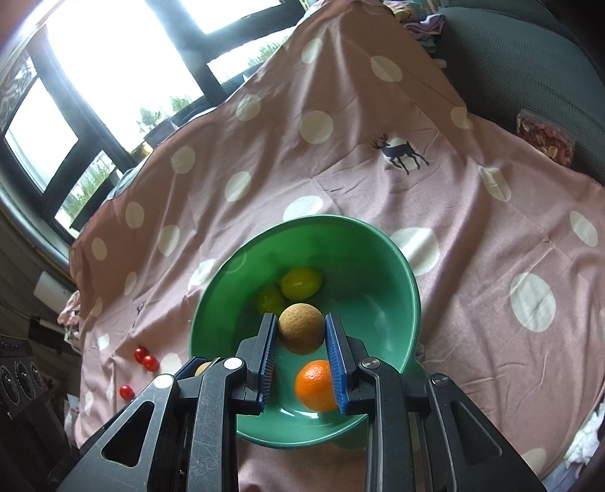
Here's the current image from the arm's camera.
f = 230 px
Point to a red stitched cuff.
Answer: I don't see the red stitched cuff anywhere in the frame.
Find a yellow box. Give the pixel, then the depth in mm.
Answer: This image doesn't seem to have a yellow box in it.
